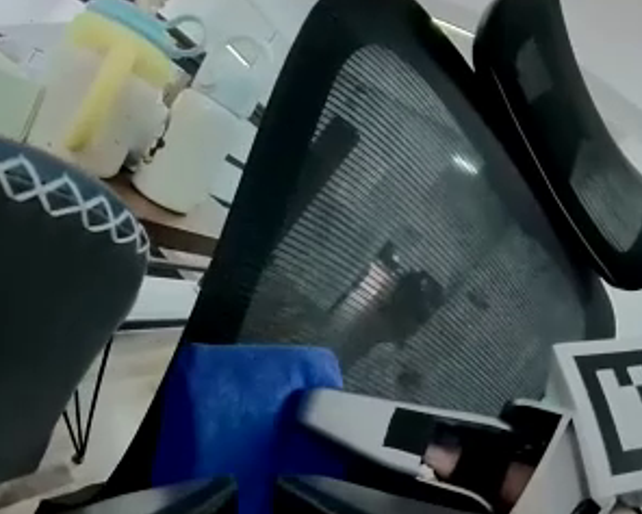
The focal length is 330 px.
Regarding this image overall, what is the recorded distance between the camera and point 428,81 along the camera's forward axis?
9.34 inches

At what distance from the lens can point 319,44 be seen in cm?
19.2

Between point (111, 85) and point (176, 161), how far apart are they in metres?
0.131

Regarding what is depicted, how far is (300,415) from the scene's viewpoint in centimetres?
15.6

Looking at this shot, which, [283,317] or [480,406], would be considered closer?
[283,317]

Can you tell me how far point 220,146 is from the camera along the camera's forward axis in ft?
1.174

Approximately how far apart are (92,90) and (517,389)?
20.55 inches

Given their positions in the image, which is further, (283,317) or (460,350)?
(460,350)

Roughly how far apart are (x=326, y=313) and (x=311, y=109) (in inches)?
5.29

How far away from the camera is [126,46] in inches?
8.42

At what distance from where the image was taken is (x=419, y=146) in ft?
0.803

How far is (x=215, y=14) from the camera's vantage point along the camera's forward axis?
9.867 ft

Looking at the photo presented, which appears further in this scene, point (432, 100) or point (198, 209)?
point (198, 209)

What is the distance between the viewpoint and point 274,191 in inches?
7.59

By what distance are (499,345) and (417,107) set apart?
24.9 cm

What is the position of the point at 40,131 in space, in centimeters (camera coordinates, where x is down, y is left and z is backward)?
(-12.5, 24.0, -22.4)

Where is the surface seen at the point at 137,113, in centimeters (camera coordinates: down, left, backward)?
(-14.6, 16.9, -28.1)

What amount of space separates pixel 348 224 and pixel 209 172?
213 mm

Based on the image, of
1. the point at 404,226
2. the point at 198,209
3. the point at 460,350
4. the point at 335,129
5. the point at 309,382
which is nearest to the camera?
the point at 309,382

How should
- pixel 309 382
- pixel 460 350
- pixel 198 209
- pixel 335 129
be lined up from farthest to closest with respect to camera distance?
1. pixel 198 209
2. pixel 460 350
3. pixel 335 129
4. pixel 309 382

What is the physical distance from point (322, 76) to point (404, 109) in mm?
67

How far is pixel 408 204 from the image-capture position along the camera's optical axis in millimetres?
251

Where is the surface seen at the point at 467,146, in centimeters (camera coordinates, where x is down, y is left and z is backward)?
(-9.0, -11.8, -26.4)
